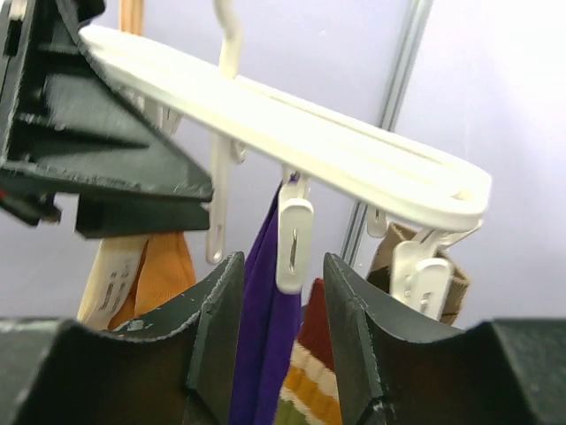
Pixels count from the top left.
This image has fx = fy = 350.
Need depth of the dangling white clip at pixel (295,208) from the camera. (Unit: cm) 16.2
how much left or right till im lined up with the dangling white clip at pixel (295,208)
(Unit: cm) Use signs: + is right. +0.6
